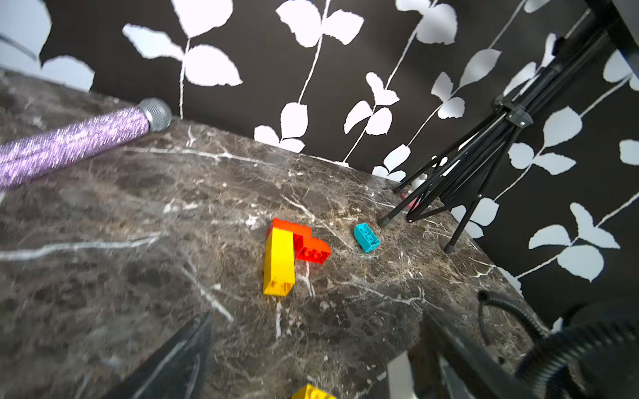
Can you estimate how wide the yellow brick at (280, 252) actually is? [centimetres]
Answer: 4 centimetres
